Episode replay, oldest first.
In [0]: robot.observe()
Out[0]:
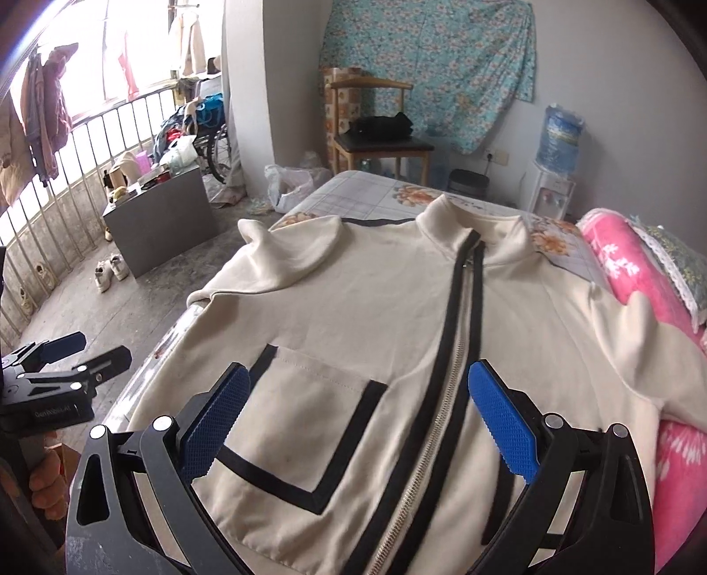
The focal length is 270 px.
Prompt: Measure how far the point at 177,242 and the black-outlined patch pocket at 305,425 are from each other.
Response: about 137.3 cm

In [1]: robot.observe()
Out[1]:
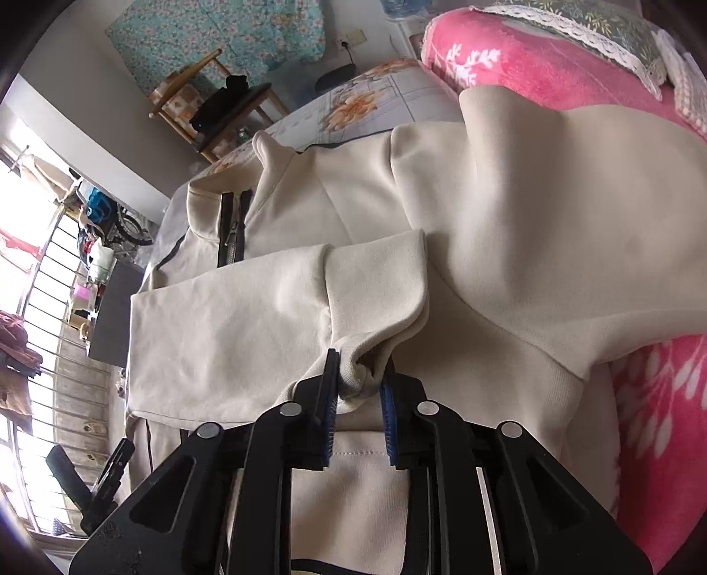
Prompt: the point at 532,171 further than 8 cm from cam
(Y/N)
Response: Y

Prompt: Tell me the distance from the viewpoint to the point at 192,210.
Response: about 29.3 cm

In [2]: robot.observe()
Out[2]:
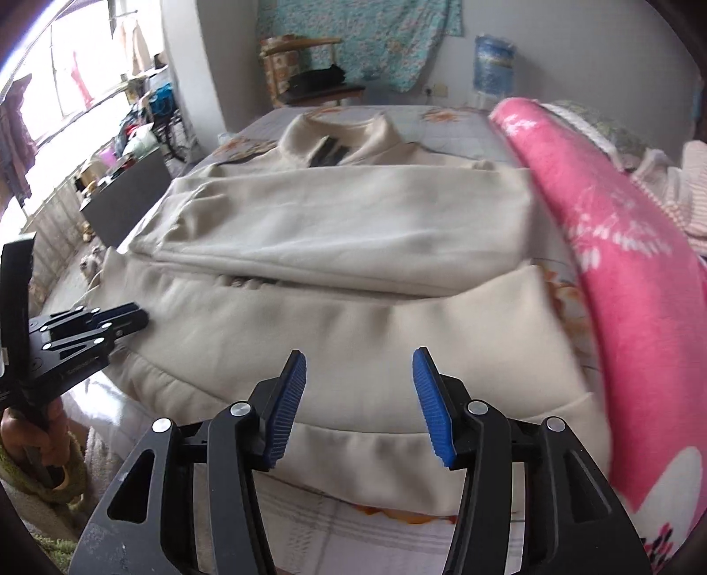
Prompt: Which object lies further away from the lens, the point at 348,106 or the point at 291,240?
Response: the point at 348,106

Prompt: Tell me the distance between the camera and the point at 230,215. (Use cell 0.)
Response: about 147.3 cm

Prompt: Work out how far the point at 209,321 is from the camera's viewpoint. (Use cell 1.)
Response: about 23.0 cm

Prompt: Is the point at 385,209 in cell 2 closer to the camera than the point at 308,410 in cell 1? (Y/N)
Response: N

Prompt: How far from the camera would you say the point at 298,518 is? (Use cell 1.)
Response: about 12.1 cm

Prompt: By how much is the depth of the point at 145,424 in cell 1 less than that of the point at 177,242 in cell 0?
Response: 92.7 cm

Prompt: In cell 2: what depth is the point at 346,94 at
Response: about 105.2 cm

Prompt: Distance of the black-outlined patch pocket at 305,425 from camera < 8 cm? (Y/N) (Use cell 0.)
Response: N

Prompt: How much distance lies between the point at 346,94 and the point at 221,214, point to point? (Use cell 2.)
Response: about 114.7 cm

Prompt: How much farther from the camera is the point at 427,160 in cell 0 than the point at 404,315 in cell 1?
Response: 98.6 cm

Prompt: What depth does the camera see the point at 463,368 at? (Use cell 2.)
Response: about 15.2 cm

